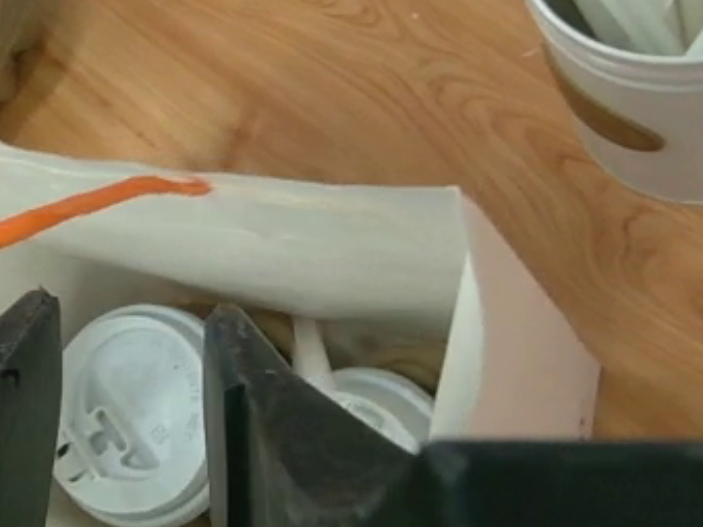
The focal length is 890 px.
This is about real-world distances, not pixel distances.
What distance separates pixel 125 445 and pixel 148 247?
0.097 metres

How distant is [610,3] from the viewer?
304 millimetres

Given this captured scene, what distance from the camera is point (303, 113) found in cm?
49.1

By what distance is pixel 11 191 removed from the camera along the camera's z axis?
0.236m

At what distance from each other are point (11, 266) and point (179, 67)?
22.6 centimetres

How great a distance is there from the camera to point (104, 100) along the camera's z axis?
0.541 meters

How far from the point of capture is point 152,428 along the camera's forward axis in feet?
1.133

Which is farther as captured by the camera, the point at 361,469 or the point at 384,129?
the point at 384,129

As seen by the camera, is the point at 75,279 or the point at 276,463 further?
the point at 75,279

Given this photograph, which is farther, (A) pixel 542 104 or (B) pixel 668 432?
(A) pixel 542 104

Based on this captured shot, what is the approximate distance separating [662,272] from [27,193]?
0.285m

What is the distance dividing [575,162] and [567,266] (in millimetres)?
49

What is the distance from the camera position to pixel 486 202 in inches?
17.61

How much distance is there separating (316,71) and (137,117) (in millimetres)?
117

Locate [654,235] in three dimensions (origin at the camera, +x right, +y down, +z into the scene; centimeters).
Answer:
(12.8, -1.3, 42.0)

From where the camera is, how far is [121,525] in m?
0.345

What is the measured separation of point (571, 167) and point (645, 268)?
0.056 meters

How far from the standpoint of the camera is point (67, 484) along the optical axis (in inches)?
13.53

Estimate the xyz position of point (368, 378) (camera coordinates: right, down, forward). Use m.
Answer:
(0.004, 0.040, 0.326)

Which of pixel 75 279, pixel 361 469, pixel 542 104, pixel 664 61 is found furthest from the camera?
pixel 542 104

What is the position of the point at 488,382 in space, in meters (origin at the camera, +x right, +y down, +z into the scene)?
(0.024, 0.022, 0.173)

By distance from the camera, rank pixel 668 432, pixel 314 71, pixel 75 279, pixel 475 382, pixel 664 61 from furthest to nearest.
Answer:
pixel 314 71 → pixel 668 432 → pixel 75 279 → pixel 664 61 → pixel 475 382

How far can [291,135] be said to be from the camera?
1.609 feet
